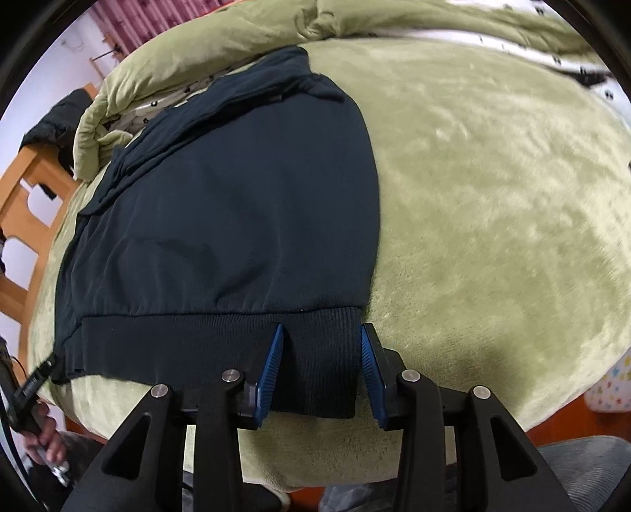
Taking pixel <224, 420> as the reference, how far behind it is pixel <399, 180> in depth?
94 mm
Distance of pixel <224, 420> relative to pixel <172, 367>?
99 mm
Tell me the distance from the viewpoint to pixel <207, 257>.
153 mm
